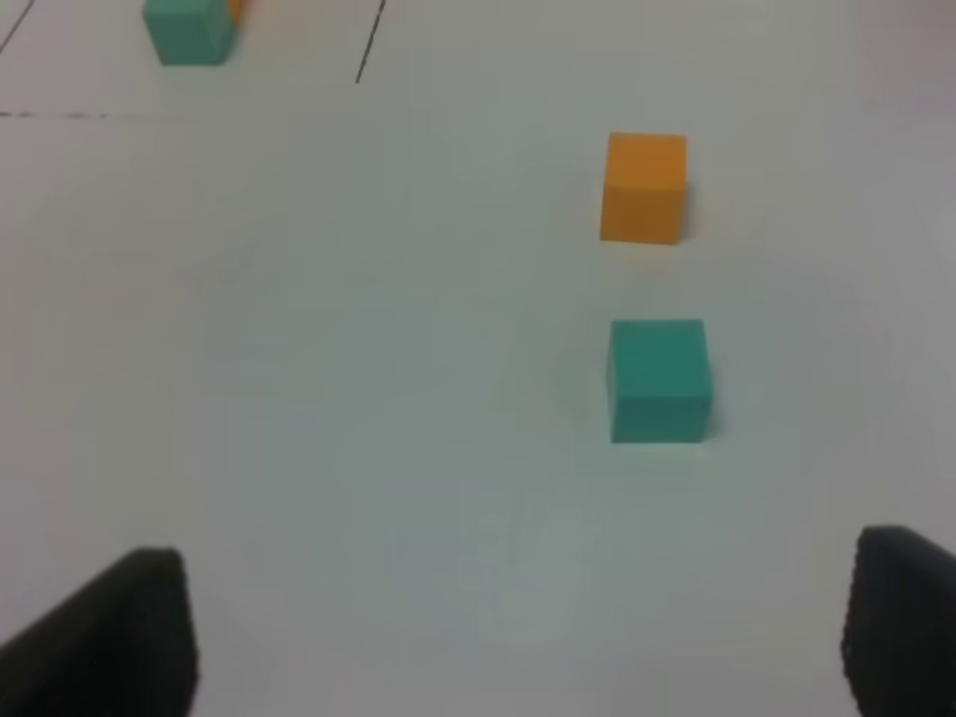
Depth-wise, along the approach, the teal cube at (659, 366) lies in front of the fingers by 25.4 centimeters.
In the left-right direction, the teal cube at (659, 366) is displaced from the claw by 8.1 centimeters to the right.
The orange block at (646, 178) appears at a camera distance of 45.3 centimeters.
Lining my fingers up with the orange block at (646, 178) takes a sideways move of 9.0 centimeters to the right.
